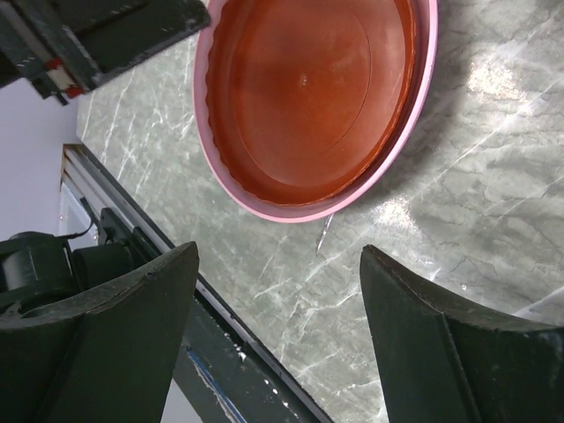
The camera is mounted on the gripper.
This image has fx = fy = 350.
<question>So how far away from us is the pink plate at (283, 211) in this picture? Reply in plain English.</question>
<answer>I'd estimate 23.8 centimeters.</answer>
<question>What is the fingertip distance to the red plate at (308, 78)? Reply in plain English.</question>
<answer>My estimate: 14.2 centimeters.</answer>
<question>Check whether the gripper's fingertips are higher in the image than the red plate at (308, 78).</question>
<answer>No.</answer>
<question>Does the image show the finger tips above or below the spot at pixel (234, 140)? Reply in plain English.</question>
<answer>In the image, the finger tips are below the spot at pixel (234, 140).</answer>
